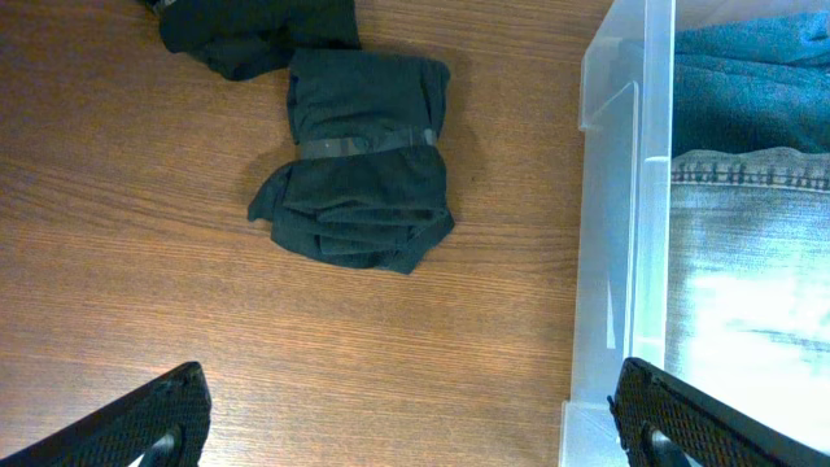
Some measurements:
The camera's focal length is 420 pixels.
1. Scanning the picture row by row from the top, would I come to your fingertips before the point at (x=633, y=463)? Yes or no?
Yes.
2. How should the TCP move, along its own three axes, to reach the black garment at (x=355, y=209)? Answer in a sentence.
In the end effector's own frame, reaching the black garment at (x=355, y=209) takes a move of 0.040 metres left, 0.038 metres down and 0.193 metres forward.
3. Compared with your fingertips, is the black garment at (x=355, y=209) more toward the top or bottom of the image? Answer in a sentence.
The black garment at (x=355, y=209) is closer to the top edge than the fingertips.
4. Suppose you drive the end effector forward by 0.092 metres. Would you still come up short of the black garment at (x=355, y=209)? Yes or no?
yes
